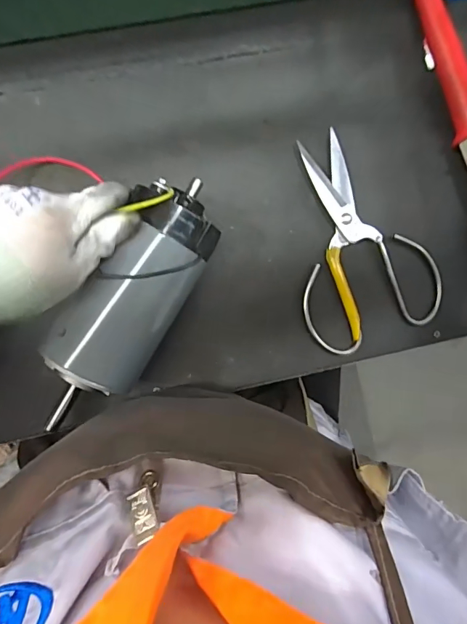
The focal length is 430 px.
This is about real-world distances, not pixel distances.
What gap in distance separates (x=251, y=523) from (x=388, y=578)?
6.7cm

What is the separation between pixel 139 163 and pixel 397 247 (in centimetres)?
25.4

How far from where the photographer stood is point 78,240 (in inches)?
11.49

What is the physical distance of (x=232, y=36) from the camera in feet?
1.294

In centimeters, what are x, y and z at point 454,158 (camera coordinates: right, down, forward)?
(21.1, -14.6, 40.0)

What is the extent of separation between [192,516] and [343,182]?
1.045 ft

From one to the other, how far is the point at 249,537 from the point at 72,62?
0.404 metres

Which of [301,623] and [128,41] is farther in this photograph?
[128,41]

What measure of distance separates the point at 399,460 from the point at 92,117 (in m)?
1.130

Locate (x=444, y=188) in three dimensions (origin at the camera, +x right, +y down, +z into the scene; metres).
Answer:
(0.205, -0.120, 0.406)

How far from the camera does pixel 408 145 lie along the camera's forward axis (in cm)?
39.8

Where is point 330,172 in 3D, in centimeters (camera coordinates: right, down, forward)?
(9.1, -13.0, 39.5)

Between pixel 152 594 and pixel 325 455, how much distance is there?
12.4 centimetres

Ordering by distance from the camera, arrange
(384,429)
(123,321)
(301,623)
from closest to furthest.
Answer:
(301,623) → (123,321) → (384,429)

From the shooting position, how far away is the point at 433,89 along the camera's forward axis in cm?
39.7

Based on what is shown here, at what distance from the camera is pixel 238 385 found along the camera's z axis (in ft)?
1.322

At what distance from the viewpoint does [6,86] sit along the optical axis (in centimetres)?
39.0

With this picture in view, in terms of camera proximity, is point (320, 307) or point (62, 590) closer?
point (62, 590)

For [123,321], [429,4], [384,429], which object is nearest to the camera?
[123,321]

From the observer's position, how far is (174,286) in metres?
0.351

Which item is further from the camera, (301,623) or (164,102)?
(164,102)

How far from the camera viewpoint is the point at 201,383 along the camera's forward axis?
40.4 centimetres

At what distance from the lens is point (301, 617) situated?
17.1cm
